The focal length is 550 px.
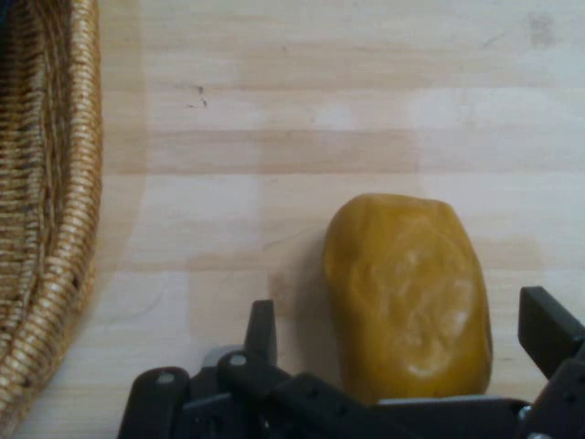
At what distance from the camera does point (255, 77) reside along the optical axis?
0.282 metres

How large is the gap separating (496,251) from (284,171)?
102 millimetres

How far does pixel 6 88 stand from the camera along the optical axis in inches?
10.70

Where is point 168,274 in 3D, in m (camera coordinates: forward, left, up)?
(0.241, 0.054, -0.024)

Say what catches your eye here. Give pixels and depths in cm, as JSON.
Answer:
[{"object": "board", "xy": [274, 137], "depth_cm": 26.8}, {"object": "potato", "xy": [411, 284], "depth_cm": 18.8}]

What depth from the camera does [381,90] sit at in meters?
0.280

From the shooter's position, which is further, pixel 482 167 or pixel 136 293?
pixel 482 167

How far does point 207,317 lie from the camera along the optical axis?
234 millimetres

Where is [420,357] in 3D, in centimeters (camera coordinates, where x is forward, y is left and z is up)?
(17.7, -4.1, -4.4)

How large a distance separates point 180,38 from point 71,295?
169 millimetres

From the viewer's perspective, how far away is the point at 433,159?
0.868 ft

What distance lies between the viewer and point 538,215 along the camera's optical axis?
25.4 centimetres

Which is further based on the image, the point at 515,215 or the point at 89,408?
the point at 515,215

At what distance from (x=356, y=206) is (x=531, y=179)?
10.2cm

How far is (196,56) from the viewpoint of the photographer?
287 millimetres

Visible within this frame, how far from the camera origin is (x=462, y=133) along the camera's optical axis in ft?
0.886

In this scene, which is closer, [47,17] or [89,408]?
[89,408]

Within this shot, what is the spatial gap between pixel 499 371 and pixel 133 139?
19.4 centimetres
